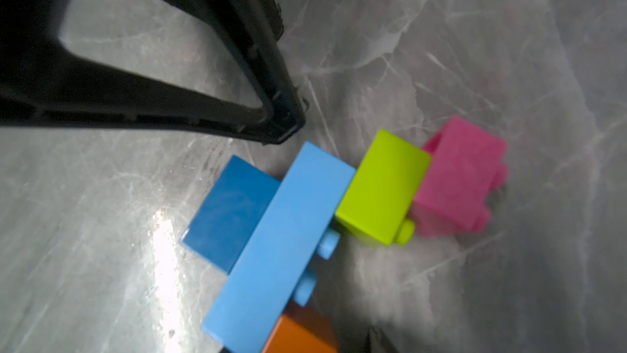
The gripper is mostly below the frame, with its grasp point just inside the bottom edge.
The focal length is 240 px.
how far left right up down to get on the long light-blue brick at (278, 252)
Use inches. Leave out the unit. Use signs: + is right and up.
-0.3, +1.7
